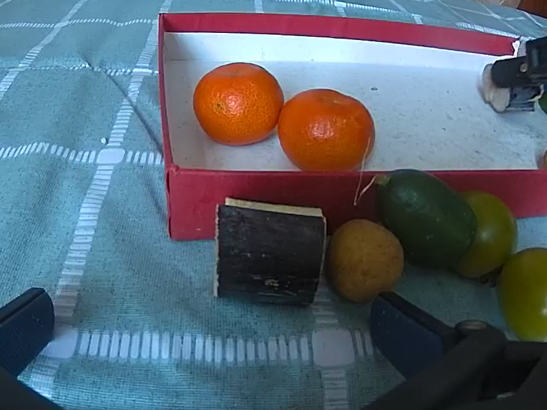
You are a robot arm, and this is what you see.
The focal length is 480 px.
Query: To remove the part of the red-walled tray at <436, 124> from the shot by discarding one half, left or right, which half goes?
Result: Right
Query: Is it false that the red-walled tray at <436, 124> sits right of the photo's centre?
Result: No
